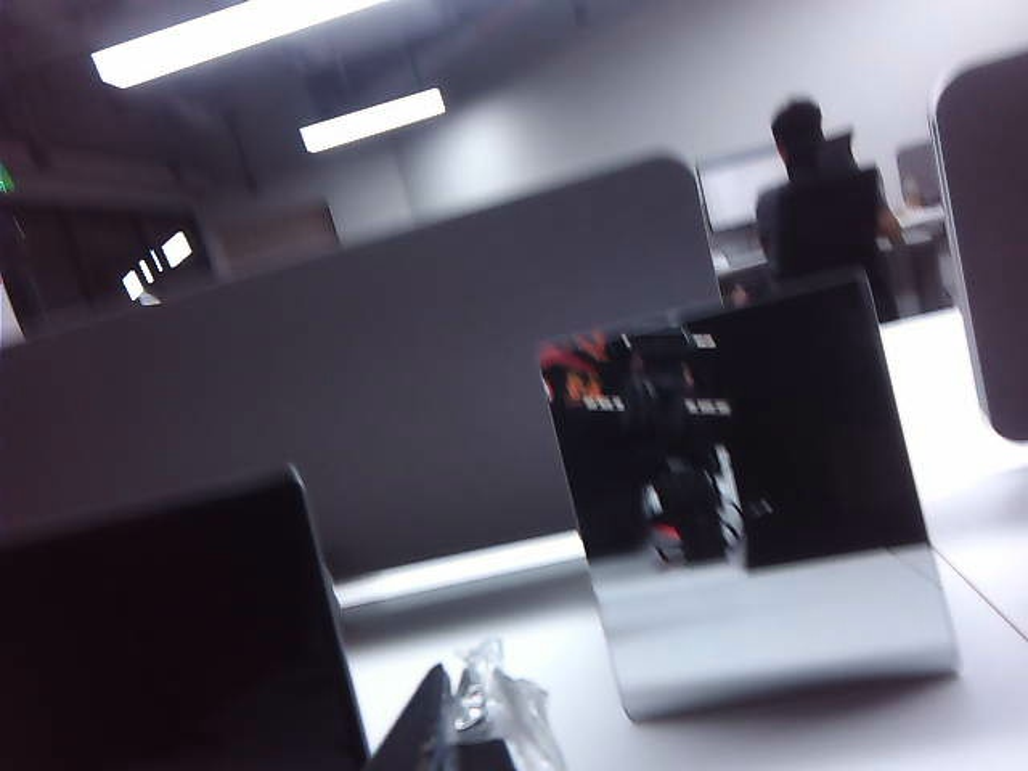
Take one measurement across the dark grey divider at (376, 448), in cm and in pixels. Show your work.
Actual span: about 31.3 cm
Endpoints: (321, 259), (409, 561)
Apparent span = sqrt((409 - 321)^2 + (561 - 259)^2) = 315 px
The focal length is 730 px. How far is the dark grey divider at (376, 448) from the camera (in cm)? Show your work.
Distance from the camera = focal length * actual span / apparent span = 730 * 31.3 / 315 = 72.5 cm
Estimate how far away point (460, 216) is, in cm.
66.8
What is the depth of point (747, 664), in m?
0.444
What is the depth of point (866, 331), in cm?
41.1
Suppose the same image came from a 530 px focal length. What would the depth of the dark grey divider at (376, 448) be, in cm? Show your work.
Distance from the camera = focal length * actual span / apparent span = 530 * 31.3 / 315 = 52.7 cm
